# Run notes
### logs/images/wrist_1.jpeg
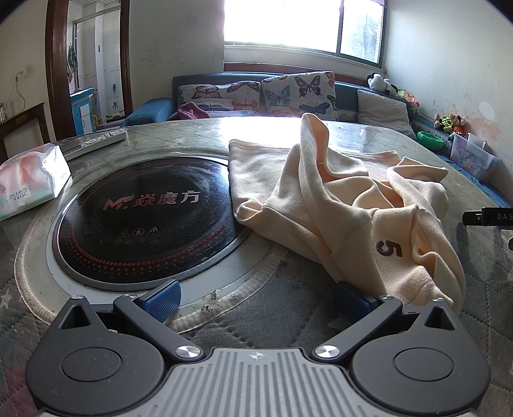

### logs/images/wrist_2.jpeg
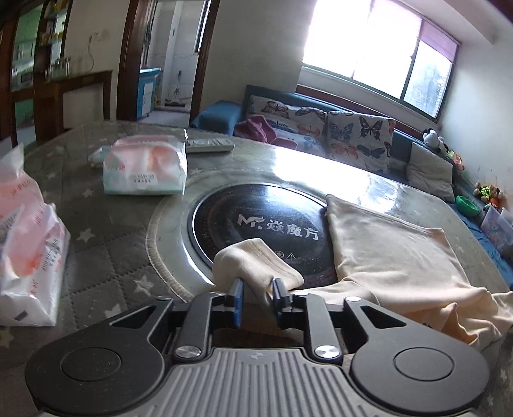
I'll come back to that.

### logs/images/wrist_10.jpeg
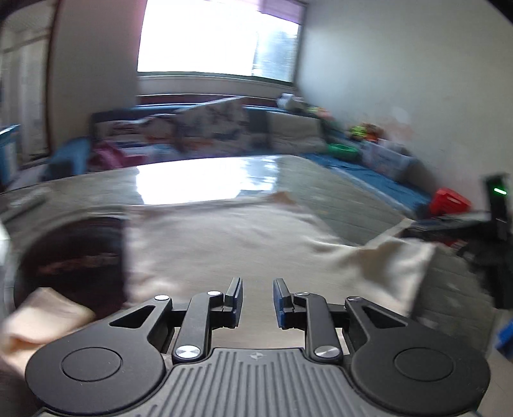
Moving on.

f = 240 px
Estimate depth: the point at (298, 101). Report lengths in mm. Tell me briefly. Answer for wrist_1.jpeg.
It's roughly 1640 millimeters from the lens.

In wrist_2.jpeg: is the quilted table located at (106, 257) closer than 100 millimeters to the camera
No.

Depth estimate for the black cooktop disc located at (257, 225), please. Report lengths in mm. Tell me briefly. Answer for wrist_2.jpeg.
That's 316 millimeters.

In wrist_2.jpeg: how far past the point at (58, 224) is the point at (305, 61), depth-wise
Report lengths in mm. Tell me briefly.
Around 1989 millimeters deeper.

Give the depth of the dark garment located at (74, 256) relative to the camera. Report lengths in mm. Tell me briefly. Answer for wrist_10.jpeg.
I'd say 231 millimeters.

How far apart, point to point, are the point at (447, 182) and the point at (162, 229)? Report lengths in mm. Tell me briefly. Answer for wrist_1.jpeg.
I'd say 471 millimeters.

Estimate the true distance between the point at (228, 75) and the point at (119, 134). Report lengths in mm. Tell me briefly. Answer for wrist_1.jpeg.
I'd say 1531 millimeters.

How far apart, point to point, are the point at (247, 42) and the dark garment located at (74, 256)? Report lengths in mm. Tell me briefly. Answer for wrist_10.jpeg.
3028 millimeters or so.

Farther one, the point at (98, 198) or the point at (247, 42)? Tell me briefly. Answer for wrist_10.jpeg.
The point at (247, 42) is further away.

